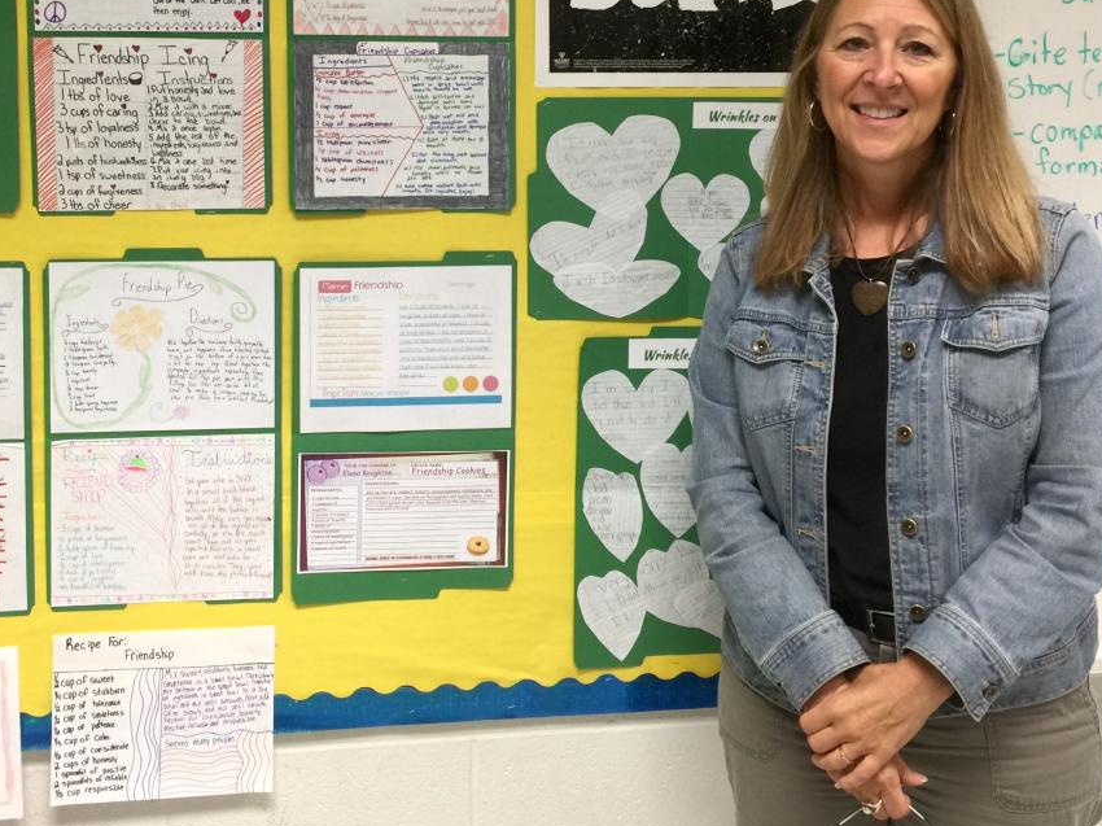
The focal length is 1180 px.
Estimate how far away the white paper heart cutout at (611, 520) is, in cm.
167.2
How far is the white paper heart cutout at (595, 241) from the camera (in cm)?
164.5
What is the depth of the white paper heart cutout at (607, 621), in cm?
168.3
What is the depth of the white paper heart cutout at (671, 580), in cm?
168.6
